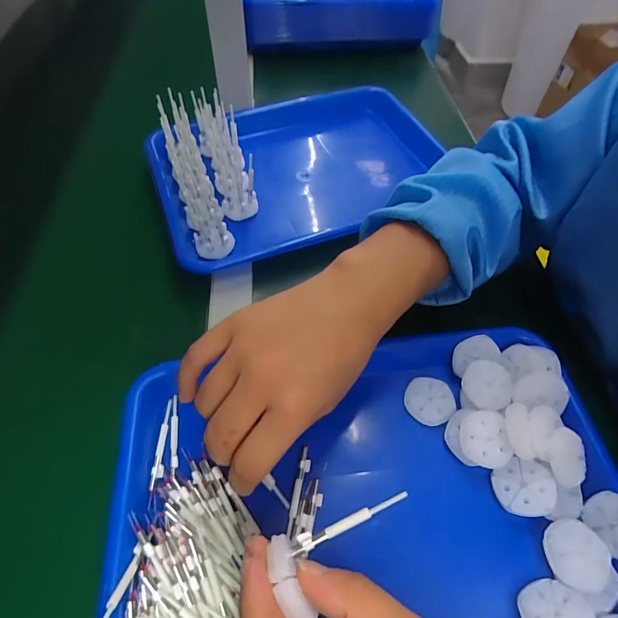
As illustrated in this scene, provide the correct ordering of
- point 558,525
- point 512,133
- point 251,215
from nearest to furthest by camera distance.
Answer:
point 558,525
point 512,133
point 251,215

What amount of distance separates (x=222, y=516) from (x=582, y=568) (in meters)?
0.226

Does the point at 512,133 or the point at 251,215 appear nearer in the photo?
the point at 512,133

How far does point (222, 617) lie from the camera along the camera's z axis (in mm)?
232

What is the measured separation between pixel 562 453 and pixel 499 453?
1.55 inches

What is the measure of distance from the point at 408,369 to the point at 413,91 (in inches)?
31.24

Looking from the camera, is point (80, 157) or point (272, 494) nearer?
point (272, 494)

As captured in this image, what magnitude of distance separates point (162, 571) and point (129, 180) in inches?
65.63

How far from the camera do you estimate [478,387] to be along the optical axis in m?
0.309

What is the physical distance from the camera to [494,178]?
1.008ft

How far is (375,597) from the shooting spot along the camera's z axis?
0.591 feet

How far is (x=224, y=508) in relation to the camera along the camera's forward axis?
0.268m

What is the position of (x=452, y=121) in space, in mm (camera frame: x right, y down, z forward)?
(377, -492, 1058)

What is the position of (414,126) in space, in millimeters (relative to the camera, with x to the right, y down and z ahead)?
(137, -238, 524)

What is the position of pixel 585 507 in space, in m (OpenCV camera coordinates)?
(0.187, 0.134, 0.272)

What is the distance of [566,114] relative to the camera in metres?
0.300

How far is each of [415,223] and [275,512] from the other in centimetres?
22.5

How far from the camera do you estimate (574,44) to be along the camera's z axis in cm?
145.4

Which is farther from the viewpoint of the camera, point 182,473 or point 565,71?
point 565,71

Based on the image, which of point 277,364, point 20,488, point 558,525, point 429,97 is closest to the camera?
point 277,364

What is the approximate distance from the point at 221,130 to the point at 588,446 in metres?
0.470

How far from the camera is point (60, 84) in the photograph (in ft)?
4.749

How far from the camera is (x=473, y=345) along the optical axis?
0.321m
